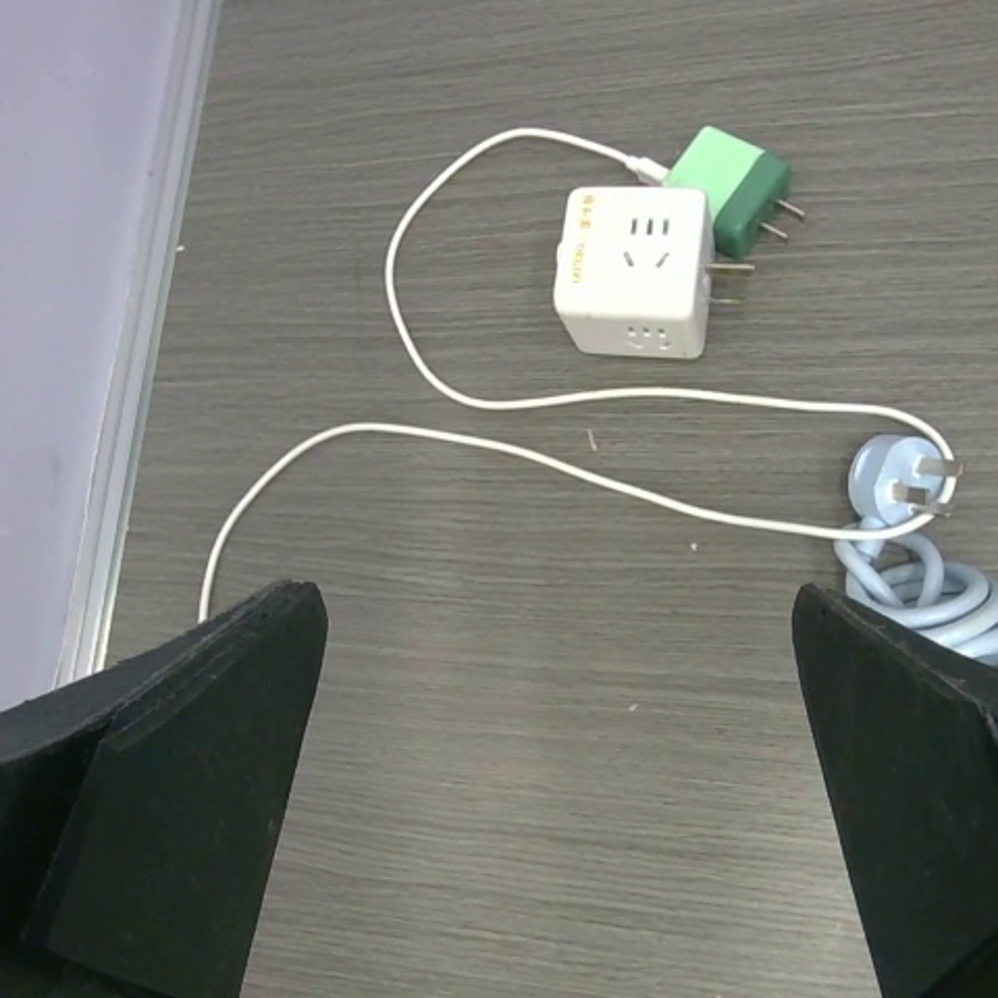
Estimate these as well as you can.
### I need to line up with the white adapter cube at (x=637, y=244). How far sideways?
2.9 cm right.

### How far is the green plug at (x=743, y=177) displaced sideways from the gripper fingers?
7.7 cm right.

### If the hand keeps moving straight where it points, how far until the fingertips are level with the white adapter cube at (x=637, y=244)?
About 20.1 cm.

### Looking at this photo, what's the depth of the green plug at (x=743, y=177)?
About 34.8 cm.

